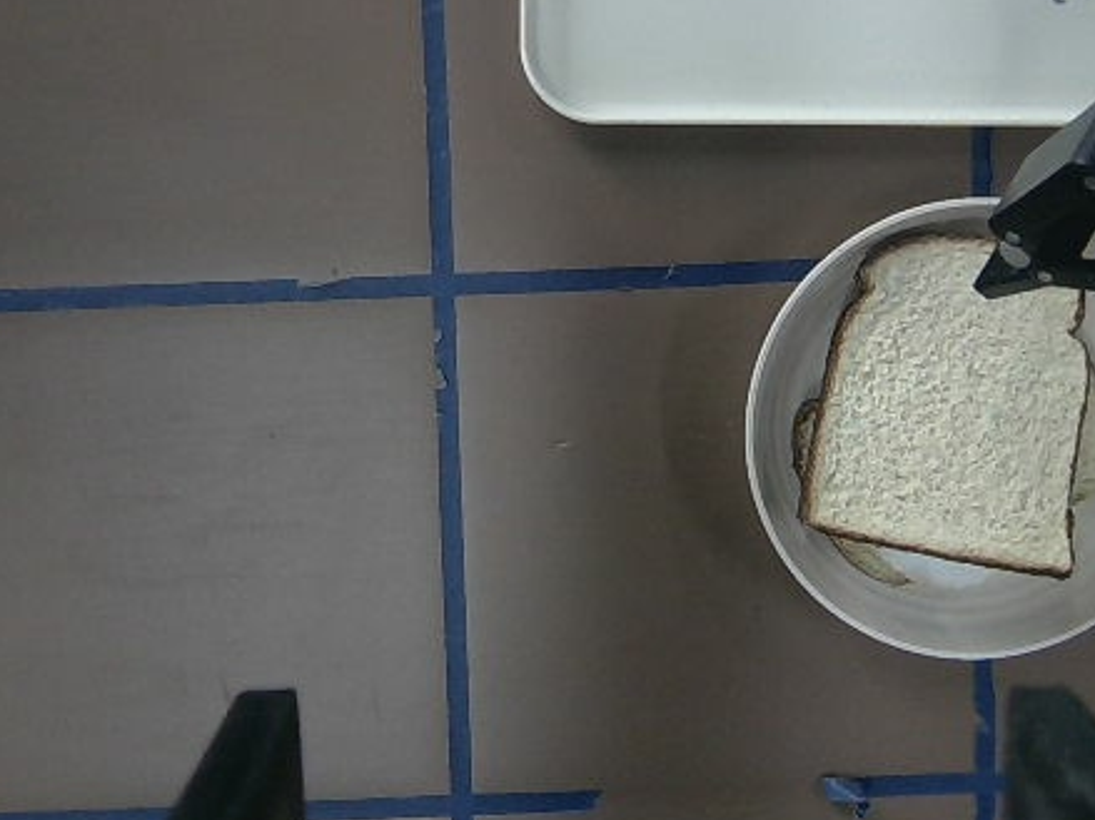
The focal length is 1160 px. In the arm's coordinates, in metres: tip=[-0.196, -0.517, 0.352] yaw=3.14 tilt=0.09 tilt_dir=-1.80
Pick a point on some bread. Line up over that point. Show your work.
Bread: at (949, 417)
Going straight down, the gripper lands at: (572, 415)
Error right in the image ≈ 0.155 m
Error up in the image ≈ 0.000 m
Image right, in the arm's axes = (cos(yaw), sin(yaw)) = (cos(3.14), sin(3.14)) = (-1.000, 0.002)
Image up, in the arm's axes = (-sin(yaw), cos(yaw)) = (-0.002, -1.000)
Move = error right × image right + error up × image up = 0.155 × (-1.000, 0.002) + 0.000 × (-0.002, -1.000) = (-0.155, 0.000) m
New position = tip + move = (-0.196, -0.517) + (-0.155, 0.000) = (-0.351, -0.517) m
Length of the move = √((-0.155)² + 0.000²) = 0.155 m
Lined up before the move (within 0.02 m)? 0.155 ≥ 0.02, so no
